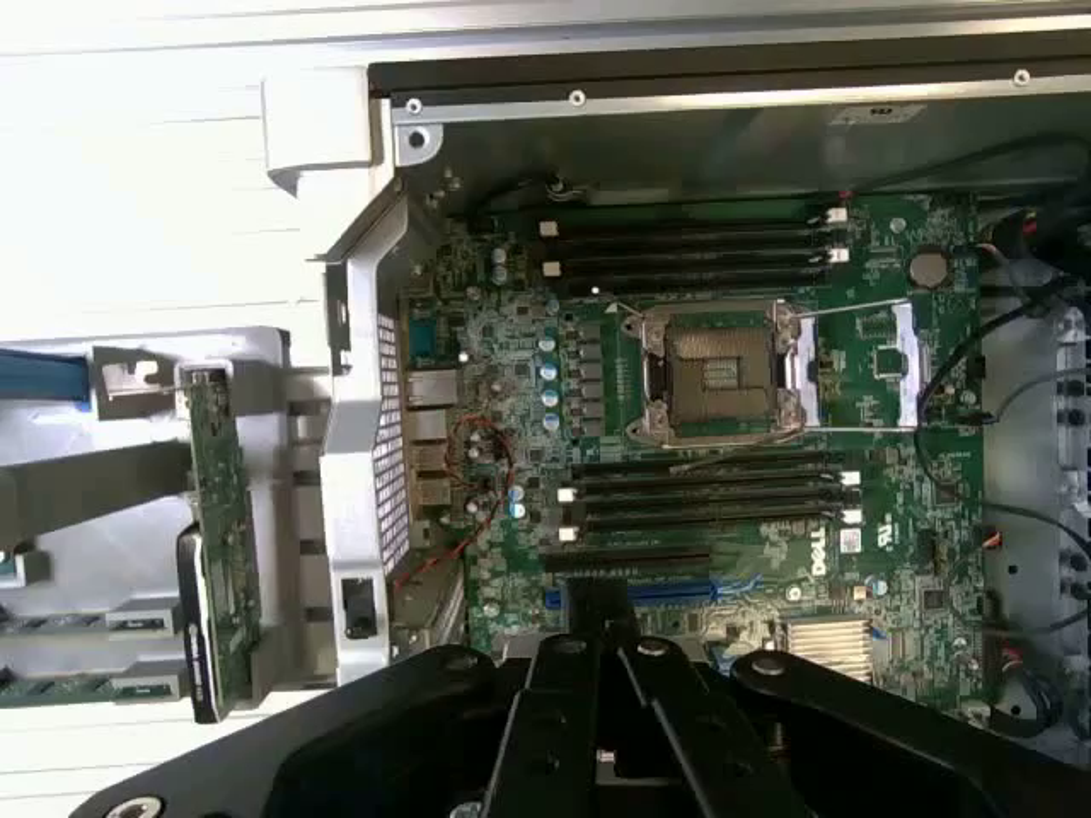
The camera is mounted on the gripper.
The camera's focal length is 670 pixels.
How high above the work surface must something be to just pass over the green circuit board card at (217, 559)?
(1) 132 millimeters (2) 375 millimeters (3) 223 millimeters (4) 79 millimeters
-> 4
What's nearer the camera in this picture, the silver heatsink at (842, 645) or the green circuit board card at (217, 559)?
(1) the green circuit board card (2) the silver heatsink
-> 1
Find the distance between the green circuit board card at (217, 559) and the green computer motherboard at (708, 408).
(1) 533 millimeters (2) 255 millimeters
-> 2
